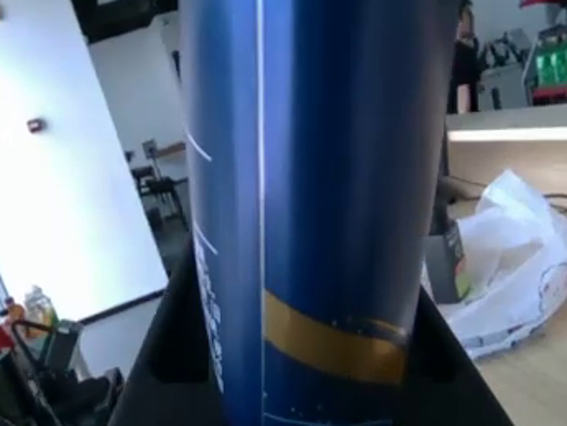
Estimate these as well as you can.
The camera depth at pixel (488,211) is 0.70 metres.
Pixel (135,296) sits 3.29 metres from the camera.
The depth gap between pixel (7,402) and the farther pixel (147,278) is 2.86 metres.
The Euclidean distance from pixel (23,244) to pixel (135,296) measures 0.73 metres.
For pixel (456,229) versus pixel (23,244), closer to the camera is pixel (456,229).
Straight-line distance, pixel (147,278) to pixel (53,232): 0.63 metres.
The camera depth at pixel (53,232) is 3.07 metres.
